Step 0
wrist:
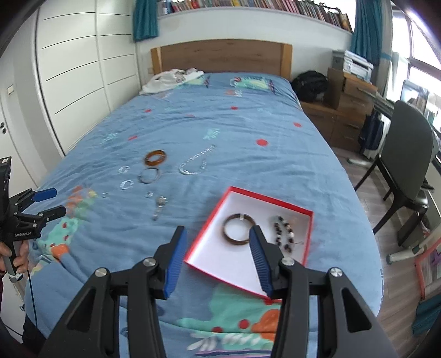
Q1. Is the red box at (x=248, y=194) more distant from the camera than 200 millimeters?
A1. Yes

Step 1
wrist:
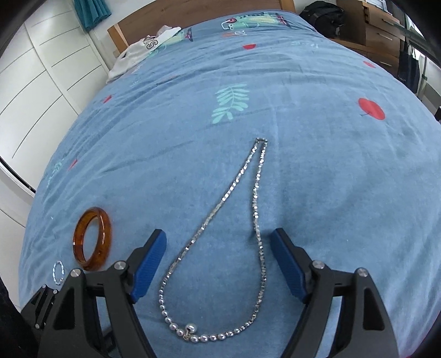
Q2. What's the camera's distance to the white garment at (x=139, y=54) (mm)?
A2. Around 754 millimeters.

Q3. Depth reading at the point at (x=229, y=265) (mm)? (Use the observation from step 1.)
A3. Looks like 102 millimeters.

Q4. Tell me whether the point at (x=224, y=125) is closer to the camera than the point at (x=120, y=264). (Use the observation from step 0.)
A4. No

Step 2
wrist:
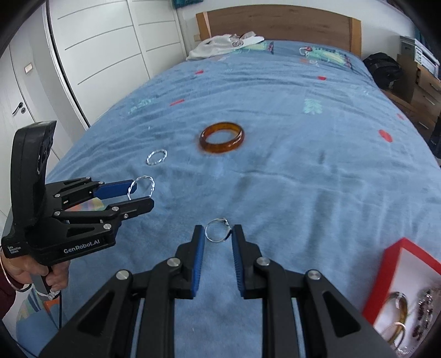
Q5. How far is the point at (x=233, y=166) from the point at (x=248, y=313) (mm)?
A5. I'd say 183 millimeters.

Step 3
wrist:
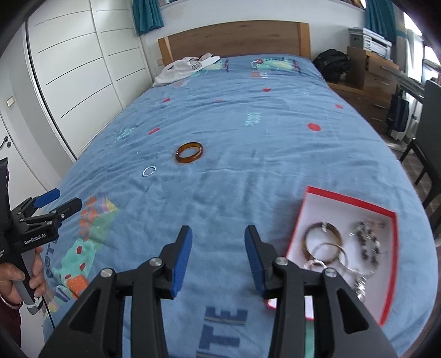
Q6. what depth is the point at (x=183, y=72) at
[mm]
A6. Roughly 1165 millimeters from the viewpoint.

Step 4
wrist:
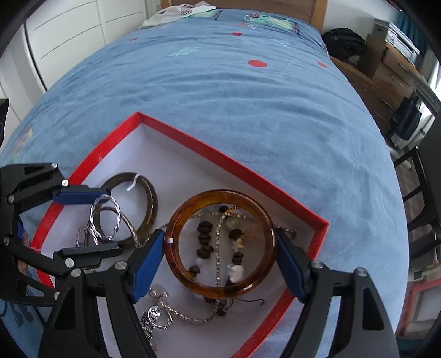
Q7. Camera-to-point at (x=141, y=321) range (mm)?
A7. I'd estimate 91 millimeters.

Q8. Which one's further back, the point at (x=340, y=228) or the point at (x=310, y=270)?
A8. It would be the point at (x=340, y=228).

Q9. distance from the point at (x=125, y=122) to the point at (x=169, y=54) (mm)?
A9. Looks like 332 millimeters.

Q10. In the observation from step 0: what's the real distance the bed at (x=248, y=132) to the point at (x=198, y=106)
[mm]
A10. They're about 419 millimeters apart.

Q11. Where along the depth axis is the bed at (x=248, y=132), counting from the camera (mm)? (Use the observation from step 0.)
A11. Its depth is about 663 millimeters.

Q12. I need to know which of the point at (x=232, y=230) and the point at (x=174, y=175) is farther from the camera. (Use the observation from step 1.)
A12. The point at (x=174, y=175) is further.

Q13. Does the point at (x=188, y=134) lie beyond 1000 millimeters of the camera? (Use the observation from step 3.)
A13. No

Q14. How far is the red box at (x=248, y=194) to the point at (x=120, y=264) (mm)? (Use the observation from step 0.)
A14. The distance is about 335 millimeters.

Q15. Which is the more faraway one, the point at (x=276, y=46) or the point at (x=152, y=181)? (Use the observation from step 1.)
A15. The point at (x=276, y=46) is the more distant one.

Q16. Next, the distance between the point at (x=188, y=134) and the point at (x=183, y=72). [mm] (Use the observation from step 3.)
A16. That's roughly 1051 millimeters.

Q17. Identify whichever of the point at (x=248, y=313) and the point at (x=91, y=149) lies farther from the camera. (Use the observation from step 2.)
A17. That would be the point at (x=91, y=149).

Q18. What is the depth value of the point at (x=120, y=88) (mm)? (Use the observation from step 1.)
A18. It's 504 millimeters away.

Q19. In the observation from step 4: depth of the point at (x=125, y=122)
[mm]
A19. About 148 millimeters.

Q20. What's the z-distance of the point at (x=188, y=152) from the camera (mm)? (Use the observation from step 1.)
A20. 170 millimeters.

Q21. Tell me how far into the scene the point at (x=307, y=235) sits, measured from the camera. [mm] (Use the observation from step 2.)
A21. Maybe 151 millimeters.

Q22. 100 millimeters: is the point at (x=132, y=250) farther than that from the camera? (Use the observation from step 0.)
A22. Yes

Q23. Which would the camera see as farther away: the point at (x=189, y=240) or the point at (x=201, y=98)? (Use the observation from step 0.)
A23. The point at (x=201, y=98) is deeper.

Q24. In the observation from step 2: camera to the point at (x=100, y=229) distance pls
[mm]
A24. Close to 106 millimeters.

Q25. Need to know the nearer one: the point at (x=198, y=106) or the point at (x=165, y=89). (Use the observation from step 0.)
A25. The point at (x=198, y=106) is in front.

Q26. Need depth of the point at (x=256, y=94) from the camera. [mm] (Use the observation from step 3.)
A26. Looks like 666 millimeters.

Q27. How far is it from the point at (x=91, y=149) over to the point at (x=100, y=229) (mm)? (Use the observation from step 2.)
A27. It's about 408 millimeters.

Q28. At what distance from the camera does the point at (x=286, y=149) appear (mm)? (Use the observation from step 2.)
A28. 237 millimeters from the camera.

